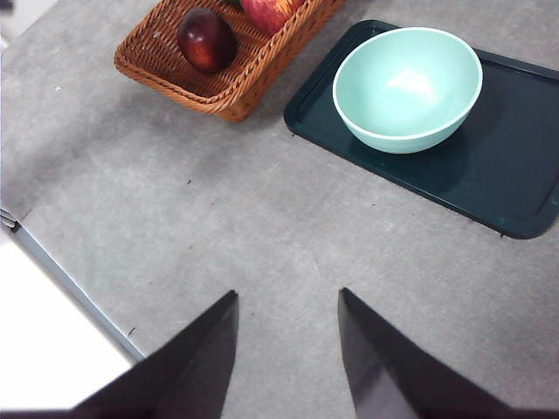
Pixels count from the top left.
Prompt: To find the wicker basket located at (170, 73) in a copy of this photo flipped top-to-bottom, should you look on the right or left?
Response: left

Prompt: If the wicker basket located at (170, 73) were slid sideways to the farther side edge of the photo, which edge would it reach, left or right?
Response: right

